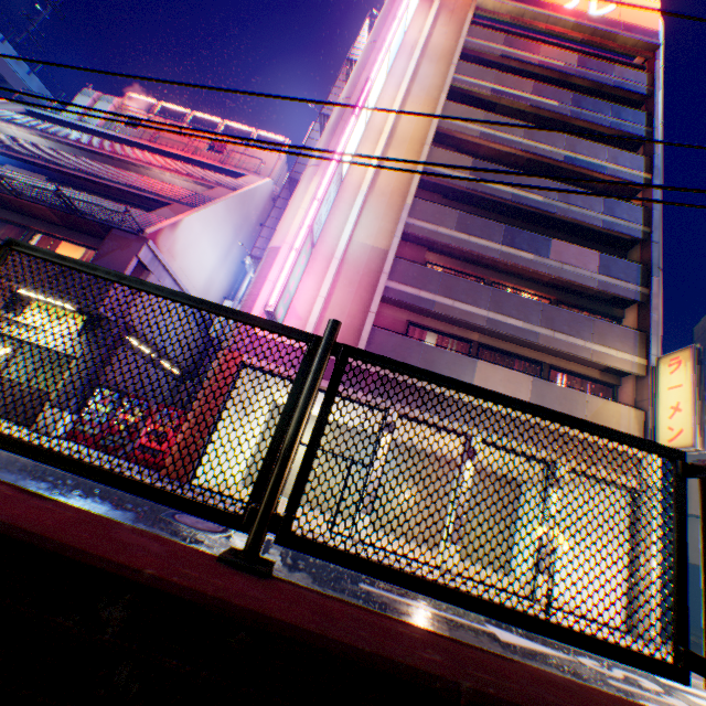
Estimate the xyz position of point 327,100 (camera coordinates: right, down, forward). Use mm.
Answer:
(-1369, -13311, 18641)

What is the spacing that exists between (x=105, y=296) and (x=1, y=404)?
189 inches

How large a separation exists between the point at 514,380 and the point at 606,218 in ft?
29.4

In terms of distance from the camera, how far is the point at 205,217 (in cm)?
1594

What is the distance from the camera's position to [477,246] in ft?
47.0

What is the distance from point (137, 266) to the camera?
13.8 m

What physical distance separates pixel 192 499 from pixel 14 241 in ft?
6.82

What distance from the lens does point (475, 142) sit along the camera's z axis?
17078 mm

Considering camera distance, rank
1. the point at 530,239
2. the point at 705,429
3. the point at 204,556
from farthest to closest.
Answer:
the point at 530,239 > the point at 705,429 > the point at 204,556

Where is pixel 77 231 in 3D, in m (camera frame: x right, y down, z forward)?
(-10.97, -4.86, 14.07)

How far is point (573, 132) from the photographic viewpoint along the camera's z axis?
16.1ft

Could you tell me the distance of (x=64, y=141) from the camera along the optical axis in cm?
1902

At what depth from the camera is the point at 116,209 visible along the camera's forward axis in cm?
1391

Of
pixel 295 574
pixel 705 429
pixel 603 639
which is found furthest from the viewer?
pixel 705 429

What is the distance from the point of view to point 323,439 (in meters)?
18.9

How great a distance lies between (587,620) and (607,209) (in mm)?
15651

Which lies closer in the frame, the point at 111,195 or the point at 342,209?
the point at 342,209

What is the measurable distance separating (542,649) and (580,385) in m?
10.5

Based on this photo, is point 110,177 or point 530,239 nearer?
point 530,239

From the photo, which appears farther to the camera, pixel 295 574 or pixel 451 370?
pixel 451 370

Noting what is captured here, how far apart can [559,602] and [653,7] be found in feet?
106

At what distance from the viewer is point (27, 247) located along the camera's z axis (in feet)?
7.54

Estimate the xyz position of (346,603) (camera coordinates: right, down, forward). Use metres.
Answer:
(-0.03, 1.11, 1.56)
